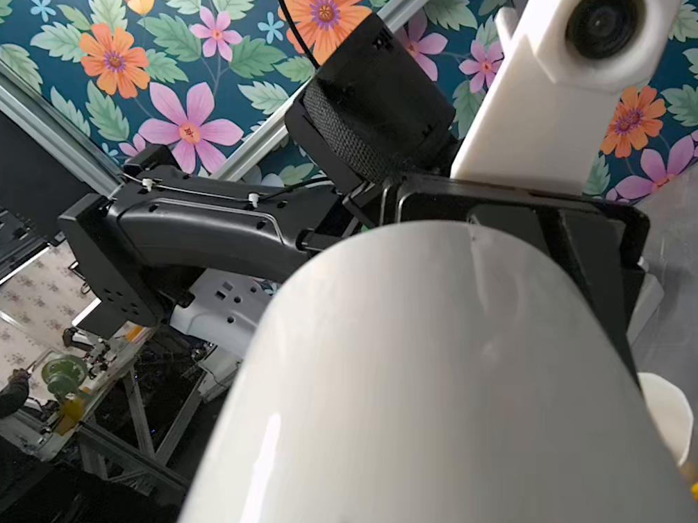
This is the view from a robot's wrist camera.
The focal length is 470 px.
**Question:** Going by depth from the camera, is the point at (64,16) the nearer one relative to the point at (585,200)? Reply YES or NO.
**Answer:** NO

**Question:** Quick check: how far is the point at (662,138) from the point at (64,16)?
**Answer:** 832 mm

**Question:** Need to know the nearer one: the point at (562,56) or the point at (24,150).
**Answer:** the point at (562,56)

**Question:** How far does the camera sit from the point at (109,161)?
**Answer:** 786 mm

**Question:** What's the range from the camera to the point at (184,220)?
**Answer:** 351 mm

**Question:** What's the z-distance of the point at (662,138) from the camera?
**Answer:** 603 mm

**Question:** Estimate the true distance between the point at (562,56) and the point at (184,220).
**Answer:** 285 mm

**Question:** How far apart, point to point, are the point at (109,161) and the point at (24,150)?
**Answer:** 214 mm

